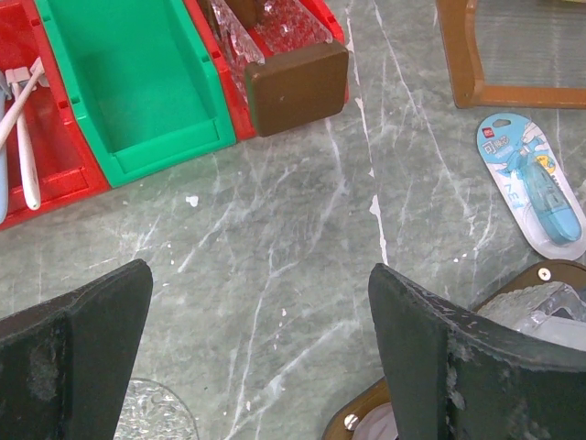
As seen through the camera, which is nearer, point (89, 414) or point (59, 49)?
point (89, 414)

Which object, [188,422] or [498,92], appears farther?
[498,92]

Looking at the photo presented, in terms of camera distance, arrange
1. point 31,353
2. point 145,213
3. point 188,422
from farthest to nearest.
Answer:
point 145,213
point 188,422
point 31,353

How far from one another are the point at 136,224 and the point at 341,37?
25.4 cm

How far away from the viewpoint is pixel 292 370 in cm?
33.7

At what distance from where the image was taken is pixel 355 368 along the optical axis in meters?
0.343

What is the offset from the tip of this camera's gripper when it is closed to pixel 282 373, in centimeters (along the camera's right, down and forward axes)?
(0.4, 11.2, 18.7)

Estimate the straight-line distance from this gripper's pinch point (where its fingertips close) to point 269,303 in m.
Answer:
0.211

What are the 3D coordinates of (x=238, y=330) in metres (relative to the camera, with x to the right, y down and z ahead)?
(-0.048, 0.096, 0.342)

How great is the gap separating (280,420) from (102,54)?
1.306ft

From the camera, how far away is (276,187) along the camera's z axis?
38.7 centimetres

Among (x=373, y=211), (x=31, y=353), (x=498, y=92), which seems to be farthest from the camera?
(x=498, y=92)

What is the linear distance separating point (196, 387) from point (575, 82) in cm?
52.3

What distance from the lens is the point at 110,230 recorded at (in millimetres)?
356

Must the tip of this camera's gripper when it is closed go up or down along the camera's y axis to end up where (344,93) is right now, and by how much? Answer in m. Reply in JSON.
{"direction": "up", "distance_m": 0.121}

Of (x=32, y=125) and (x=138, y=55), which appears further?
(x=138, y=55)

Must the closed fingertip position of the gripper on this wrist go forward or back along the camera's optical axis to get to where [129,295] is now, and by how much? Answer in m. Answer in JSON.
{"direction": "back", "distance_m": 0.025}

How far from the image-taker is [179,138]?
1.131 ft

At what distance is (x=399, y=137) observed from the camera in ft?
1.377

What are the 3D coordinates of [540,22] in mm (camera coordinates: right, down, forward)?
(298, -238, 488)

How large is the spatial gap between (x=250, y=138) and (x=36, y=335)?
1.120 feet

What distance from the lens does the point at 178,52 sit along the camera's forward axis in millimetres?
416

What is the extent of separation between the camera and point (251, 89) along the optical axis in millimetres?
285

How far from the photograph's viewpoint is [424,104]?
436 millimetres

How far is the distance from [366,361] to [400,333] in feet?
0.835

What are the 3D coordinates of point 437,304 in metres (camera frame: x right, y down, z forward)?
(0.036, 0.021, 0.101)

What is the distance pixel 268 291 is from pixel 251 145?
0.485ft
